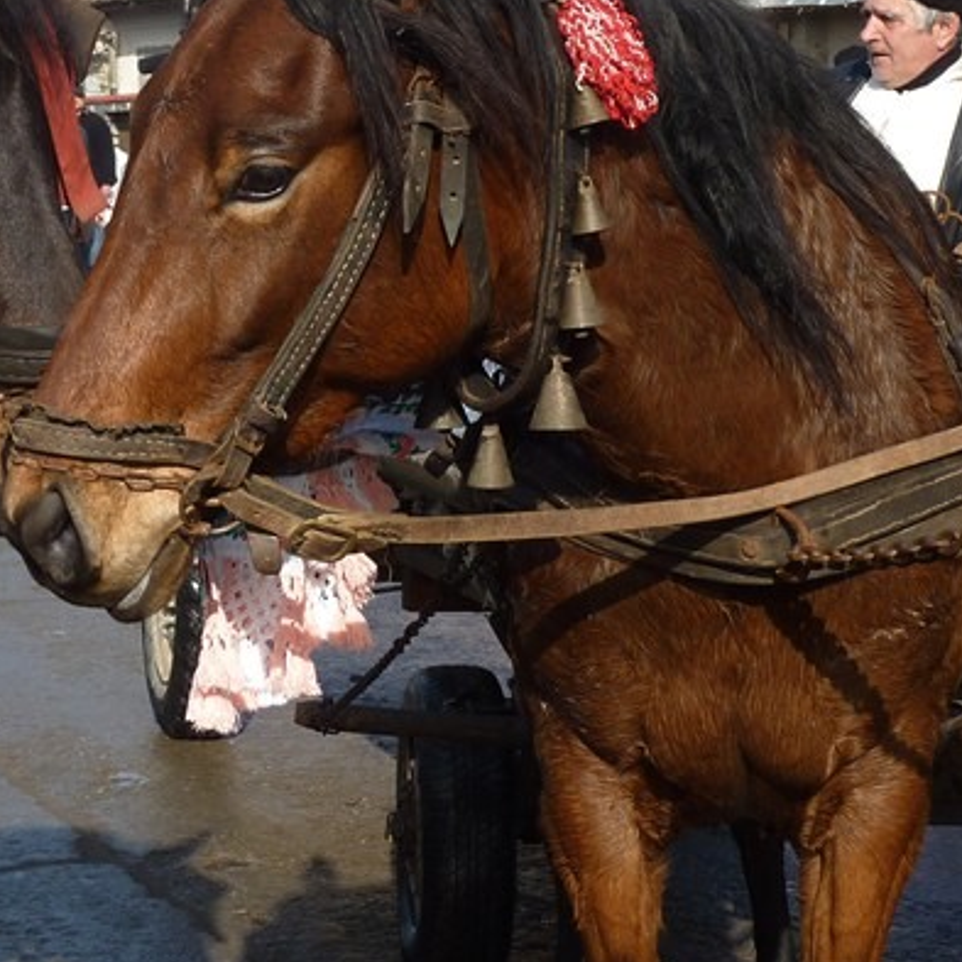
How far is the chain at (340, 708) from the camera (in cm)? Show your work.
Edge pixels: (295, 722), (432, 618)
True span: about 29.5 cm
Apparent span = sqrt((432 - 295)^2 + (722 - 618)^2) = 172 px
Focal length: about 2710 px
Depth = focal length * true span / apparent span = 2710 * 29.5 / 172 = 464.8 cm
